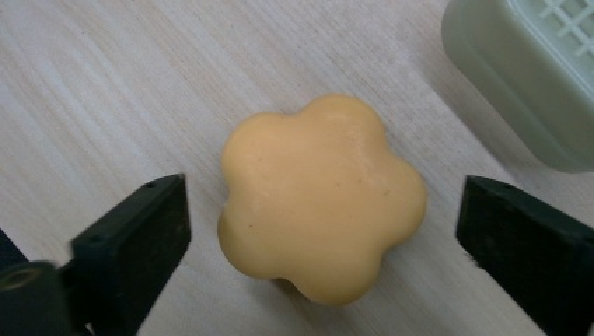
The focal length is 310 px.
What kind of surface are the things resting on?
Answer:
They are on a light surface with a wood-grain look.
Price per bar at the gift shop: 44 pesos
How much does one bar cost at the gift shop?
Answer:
44 pesos
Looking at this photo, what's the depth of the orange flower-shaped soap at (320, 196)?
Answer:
8.8 cm
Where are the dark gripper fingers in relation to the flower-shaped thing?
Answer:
On either side of it
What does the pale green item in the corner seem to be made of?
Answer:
Plastic, by the look of it
